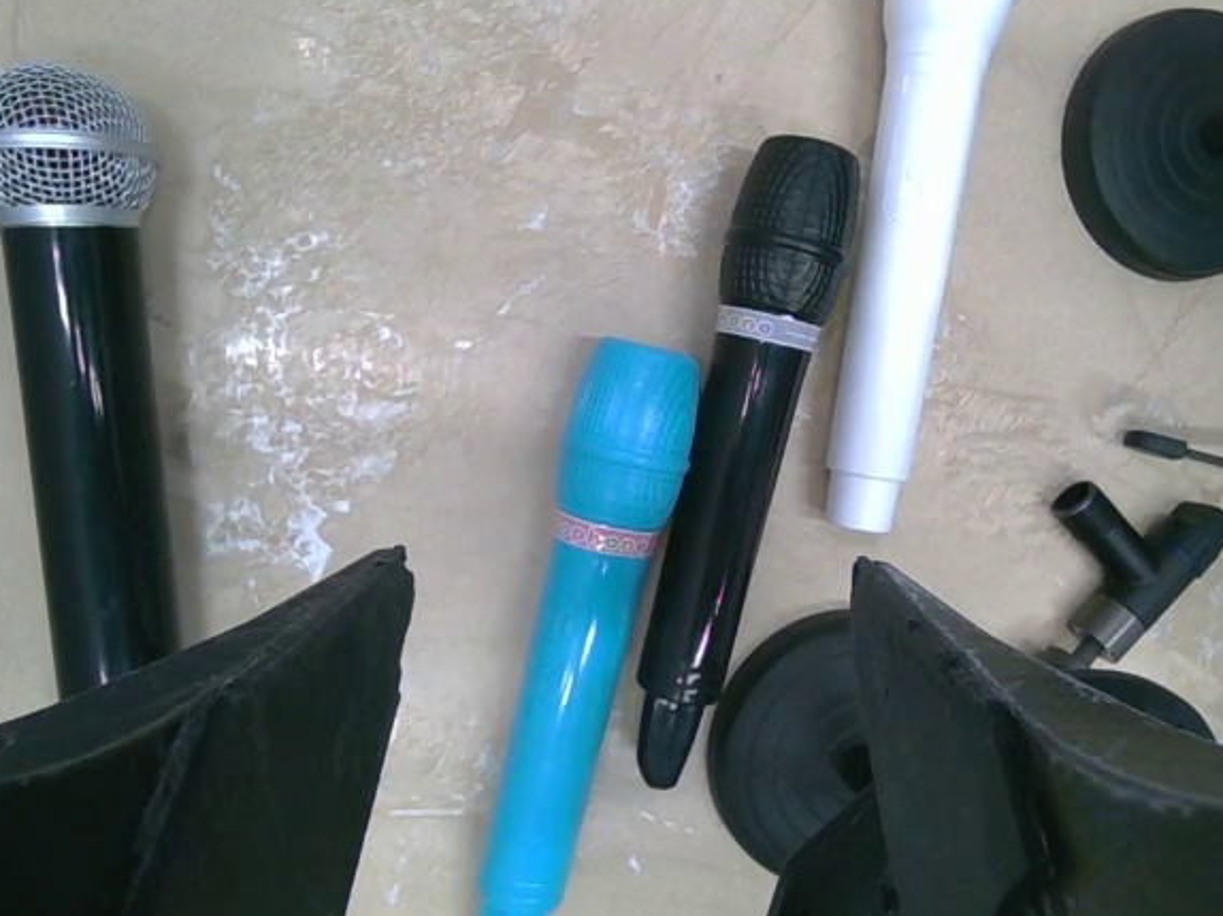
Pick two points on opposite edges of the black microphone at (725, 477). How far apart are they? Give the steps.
True size ≈ 23.3 cm
Opposite edges: (645, 782), (815, 139)
Size in the image = √((815 - 645)² + (782 - 139)²) = 665 px
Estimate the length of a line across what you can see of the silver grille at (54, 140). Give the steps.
True size ≈ 4.5 cm
Opposite edges: (53, 64), (56, 222)
Size in the image = √((56 - 53)² + (222 - 64)²) = 158 px
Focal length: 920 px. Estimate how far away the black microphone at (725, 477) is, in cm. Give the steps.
Depth = focal length · true size / size in the image = 920 · 23.3 / 665 = 32.2 cm
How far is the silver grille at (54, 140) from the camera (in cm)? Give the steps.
Depth = focal length · true size / size in the image = 920 · 4.5 / 158 = 26.2 cm
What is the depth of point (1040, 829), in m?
0.073
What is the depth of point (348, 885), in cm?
11.8
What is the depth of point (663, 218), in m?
0.339
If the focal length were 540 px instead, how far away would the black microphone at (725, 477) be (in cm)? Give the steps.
Depth = focal length · true size / size in the image = 540 · 23.3 / 665 = 18.9 cm
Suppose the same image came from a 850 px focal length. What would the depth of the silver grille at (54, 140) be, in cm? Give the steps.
Depth = focal length · true size / size in the image = 850 · 4.5 / 158 = 24.2 cm
